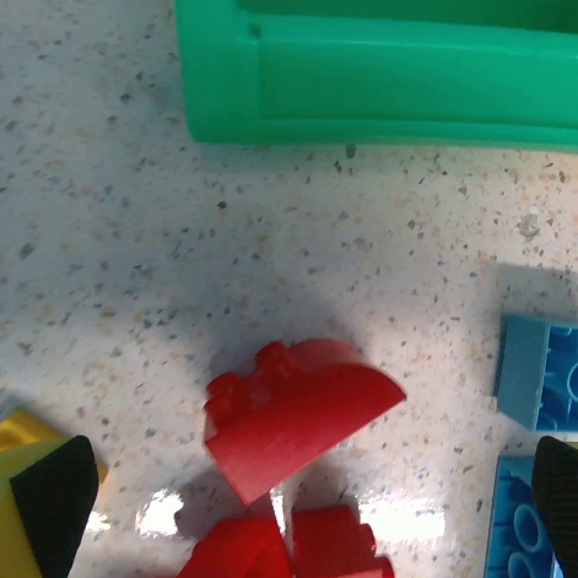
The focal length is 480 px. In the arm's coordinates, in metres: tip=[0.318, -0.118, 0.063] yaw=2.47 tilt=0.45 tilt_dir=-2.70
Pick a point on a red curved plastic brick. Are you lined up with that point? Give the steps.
Red curved plastic brick: pixel (290, 425)
Spot straight below the gripper: (295, 423)
Error right in the image: about -0.002 m
Error up in the image: about 0.000 m
Image right, in the arm's axes = (cos(yaw), sin(yaw)) = (cos(2.47), sin(2.47)) = (-0.783, 0.622)
Image up, in the arm's axes = (-sin(yaw), cos(yaw)) = (-0.622, -0.783)
Move = error right * image right + error up * image up = -0.002 * (-0.783, 0.622) + 0.000 * (-0.622, -0.783) = (0.002, -0.001) m
New position = tip + move = (0.318, -0.118) + (0.002, -0.001) = (0.320, -0.119) m
Distance to move = sqrt(0.002^2 + (-0.001)^2) = 0.002 m
Lined up (within 0.02 m)? 0.002 < 0.02, so yes
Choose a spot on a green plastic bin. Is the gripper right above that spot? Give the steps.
Green plastic bin: pixel (406, 81)
Spot straight below the gripper: (295, 423)
Error right in the image: about 0.022 m
Error up in the image: about 0.078 m
Image right, in the arm's axes = (cos(yaw), sin(yaw)) = (cos(2.47), sin(2.47)) = (-0.783, 0.622)
Image up, in the arm's axes = (-sin(yaw), cos(yaw)) = (-0.622, -0.783)
Move = error right * image right + error up * image up = 0.022 * (-0.783, 0.622) + 0.078 * (-0.622, -0.783) = (-0.066, -0.047) m
New position = tip + move = (0.318, -0.118) + (-0.066, -0.047) = (0.252, -0.165) m
Distance to move = sqrt((-0.066)^2 + (-0.047)^2) = 0.081 m
Lined up (within 0.02 m)? 0.081 >= 0.02, so no
